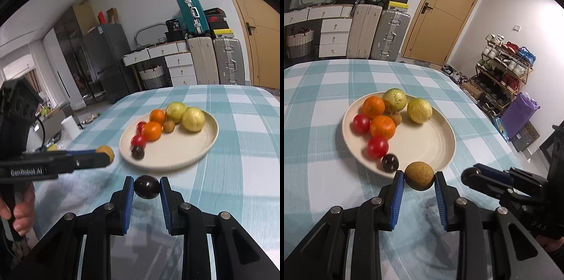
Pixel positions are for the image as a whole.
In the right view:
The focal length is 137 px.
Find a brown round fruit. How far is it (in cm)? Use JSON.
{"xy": [419, 175], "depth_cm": 11.6}
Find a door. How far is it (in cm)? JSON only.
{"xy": [436, 31], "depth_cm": 180.1}
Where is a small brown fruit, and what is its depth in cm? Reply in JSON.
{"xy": [396, 117], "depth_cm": 25.5}
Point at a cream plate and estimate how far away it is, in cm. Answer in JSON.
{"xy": [429, 142], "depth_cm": 27.4}
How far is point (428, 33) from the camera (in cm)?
180.1
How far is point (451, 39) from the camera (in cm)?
201.0
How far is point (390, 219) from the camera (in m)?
0.065
